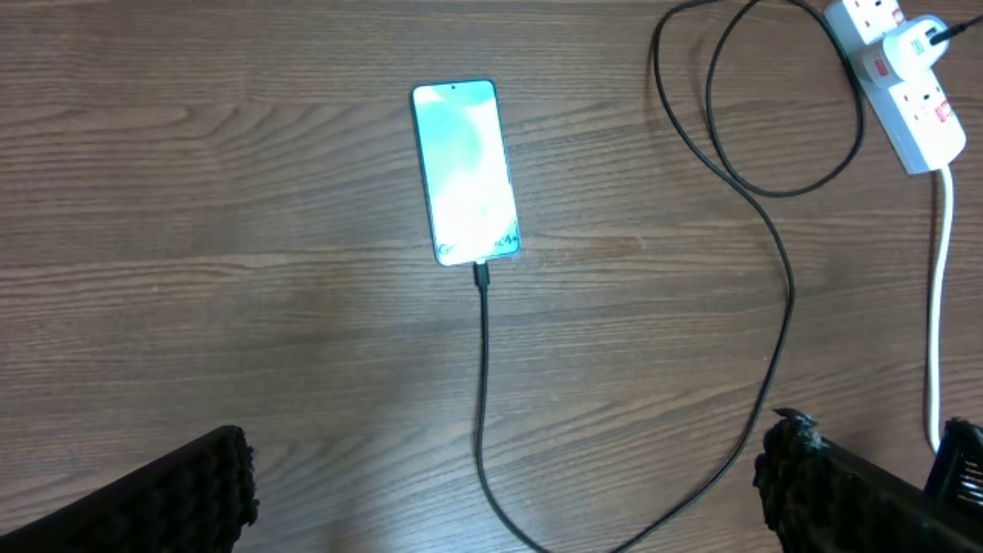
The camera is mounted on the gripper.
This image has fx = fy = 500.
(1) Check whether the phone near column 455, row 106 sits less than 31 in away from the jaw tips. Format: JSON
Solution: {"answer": true}
